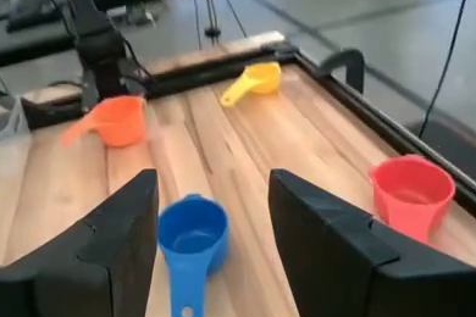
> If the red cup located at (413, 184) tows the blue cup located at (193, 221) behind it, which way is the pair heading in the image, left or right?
Right.
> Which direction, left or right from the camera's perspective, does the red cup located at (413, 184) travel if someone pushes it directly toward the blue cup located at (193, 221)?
Left.
